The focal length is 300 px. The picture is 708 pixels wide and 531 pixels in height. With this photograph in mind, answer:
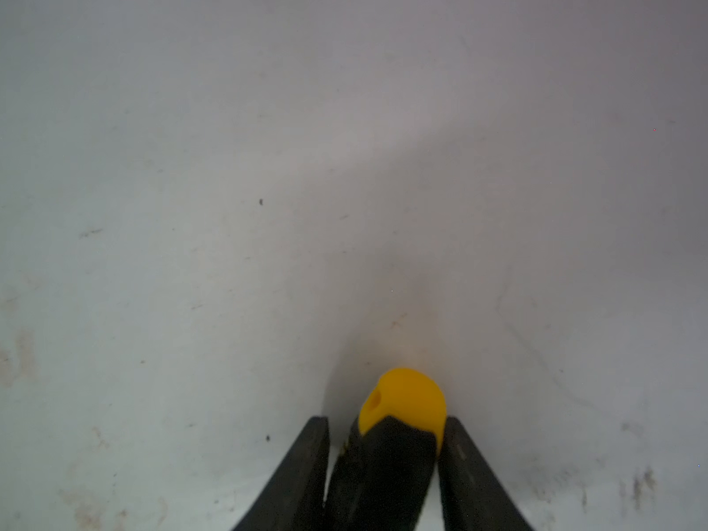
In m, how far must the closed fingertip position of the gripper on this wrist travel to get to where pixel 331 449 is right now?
0.018

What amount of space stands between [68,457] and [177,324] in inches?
2.32

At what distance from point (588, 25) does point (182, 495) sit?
0.647 ft

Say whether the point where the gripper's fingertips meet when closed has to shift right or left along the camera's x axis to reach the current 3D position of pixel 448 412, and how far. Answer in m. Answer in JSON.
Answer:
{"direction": "right", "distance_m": 0.023}

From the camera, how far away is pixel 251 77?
4.05 inches

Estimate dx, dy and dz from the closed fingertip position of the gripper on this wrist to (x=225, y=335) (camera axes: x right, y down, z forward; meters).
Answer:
(-0.051, -0.028, 0.009)

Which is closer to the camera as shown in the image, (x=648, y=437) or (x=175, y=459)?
(x=648, y=437)

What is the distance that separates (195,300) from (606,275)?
134 millimetres

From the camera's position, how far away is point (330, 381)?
0.330 feet

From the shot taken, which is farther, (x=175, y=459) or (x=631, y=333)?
(x=175, y=459)

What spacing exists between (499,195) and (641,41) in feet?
0.207

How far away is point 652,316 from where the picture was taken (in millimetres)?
86

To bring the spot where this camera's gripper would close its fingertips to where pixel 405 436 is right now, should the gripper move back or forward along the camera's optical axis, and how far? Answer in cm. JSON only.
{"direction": "back", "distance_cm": 2.0}

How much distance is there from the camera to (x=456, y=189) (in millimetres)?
94

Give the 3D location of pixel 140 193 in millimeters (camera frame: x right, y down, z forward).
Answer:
(-72, -23, 108)

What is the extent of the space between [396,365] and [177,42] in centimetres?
12.6

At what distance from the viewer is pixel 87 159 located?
0.363 feet

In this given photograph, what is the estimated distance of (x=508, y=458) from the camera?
9.3cm

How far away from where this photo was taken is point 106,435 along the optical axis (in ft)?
0.361

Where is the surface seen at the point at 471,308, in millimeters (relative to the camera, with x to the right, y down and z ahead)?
(39, 13, 94)

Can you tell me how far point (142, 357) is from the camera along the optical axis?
108 mm

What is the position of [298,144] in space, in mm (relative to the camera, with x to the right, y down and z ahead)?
(-18, -38, 101)

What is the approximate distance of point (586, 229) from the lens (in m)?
0.088
